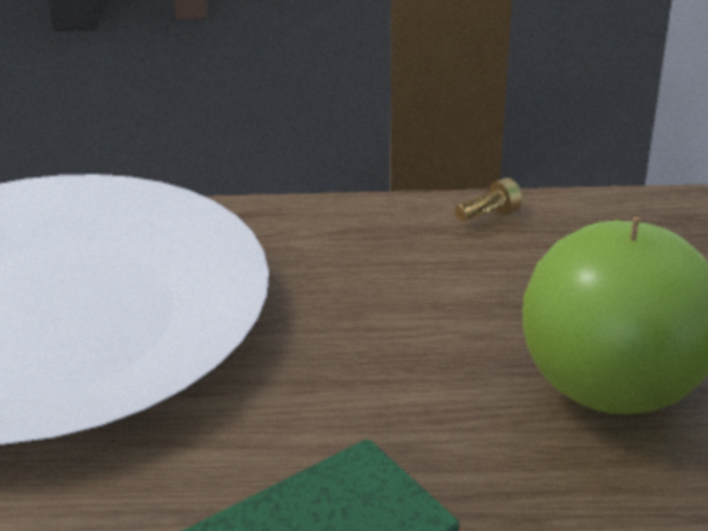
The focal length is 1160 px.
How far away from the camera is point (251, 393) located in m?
0.517

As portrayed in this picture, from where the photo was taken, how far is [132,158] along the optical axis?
258.5cm

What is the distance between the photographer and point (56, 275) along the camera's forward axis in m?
0.590

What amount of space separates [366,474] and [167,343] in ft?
0.466

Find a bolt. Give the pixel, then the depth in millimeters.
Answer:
(495, 201), 632 millimeters

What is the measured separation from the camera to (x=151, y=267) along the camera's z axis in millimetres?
596

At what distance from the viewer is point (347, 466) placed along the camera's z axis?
17.43 inches

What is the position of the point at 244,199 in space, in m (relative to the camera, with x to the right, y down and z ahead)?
(-0.062, -0.038, 0.660)

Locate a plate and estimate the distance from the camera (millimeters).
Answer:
(30,310), 565 millimeters

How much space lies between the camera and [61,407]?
0.495 m

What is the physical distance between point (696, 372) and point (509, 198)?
188mm

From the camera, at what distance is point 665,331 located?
1.496ft

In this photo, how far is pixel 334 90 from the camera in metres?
2.865

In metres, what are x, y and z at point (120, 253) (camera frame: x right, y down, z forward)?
(-0.123, -0.006, 0.607)
